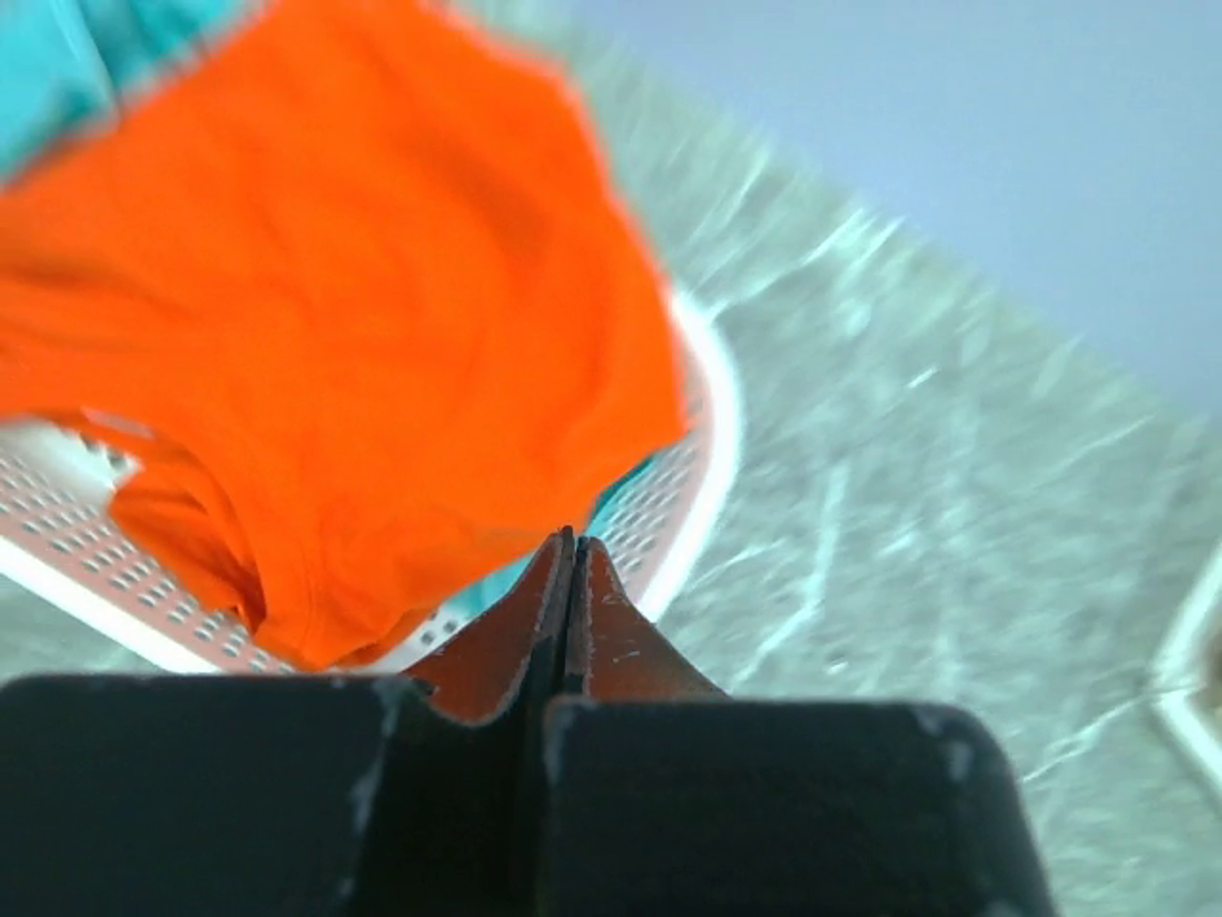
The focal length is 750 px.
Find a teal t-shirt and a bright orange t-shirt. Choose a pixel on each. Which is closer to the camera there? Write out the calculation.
Teal t-shirt: at (58, 58), depth ≈ 26.3 cm
Bright orange t-shirt: at (363, 306), depth ≈ 30.8 cm
Depths: 26.3 < 30.8
Closer: teal t-shirt
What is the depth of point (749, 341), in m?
0.455
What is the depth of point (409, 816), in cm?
3.9
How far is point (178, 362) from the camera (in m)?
0.305
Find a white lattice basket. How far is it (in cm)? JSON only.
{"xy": [697, 449], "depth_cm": 35.4}
